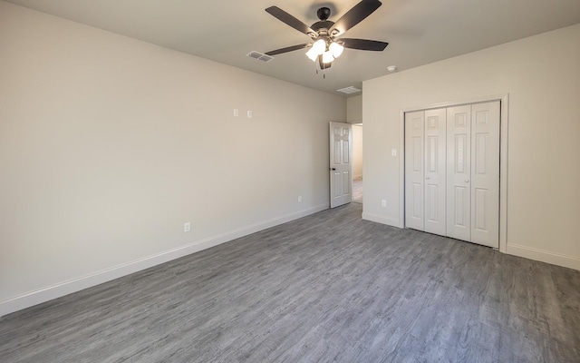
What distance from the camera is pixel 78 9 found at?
7.56 ft

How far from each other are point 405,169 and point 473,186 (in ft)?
3.38

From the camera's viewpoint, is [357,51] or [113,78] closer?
[113,78]

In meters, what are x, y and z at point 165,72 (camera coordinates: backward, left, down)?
(-3.14, 1.61, -1.42)

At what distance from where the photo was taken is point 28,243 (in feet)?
7.70

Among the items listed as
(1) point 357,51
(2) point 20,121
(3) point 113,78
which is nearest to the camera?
(2) point 20,121

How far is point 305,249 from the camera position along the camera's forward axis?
354 centimetres

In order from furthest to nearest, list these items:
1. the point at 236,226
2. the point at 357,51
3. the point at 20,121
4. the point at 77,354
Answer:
the point at 236,226
the point at 357,51
the point at 20,121
the point at 77,354

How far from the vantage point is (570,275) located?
2.69 m

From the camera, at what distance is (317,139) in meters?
5.45

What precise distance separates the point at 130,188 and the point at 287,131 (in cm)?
286

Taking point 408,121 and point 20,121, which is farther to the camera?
point 408,121

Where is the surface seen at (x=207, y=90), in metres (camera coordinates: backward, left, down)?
(-3.56, 1.22, -1.34)

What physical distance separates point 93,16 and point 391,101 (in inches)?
168

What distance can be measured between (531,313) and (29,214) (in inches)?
184

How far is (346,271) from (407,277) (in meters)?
0.66

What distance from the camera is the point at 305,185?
523 cm

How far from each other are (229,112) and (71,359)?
322 centimetres

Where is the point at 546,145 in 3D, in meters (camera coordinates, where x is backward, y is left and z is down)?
(-2.95, -3.12, -0.44)

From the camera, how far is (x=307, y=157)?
5.24 meters

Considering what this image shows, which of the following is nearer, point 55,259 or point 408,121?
point 55,259

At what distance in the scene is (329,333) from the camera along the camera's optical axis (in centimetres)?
192

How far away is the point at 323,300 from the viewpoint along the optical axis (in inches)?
92.1
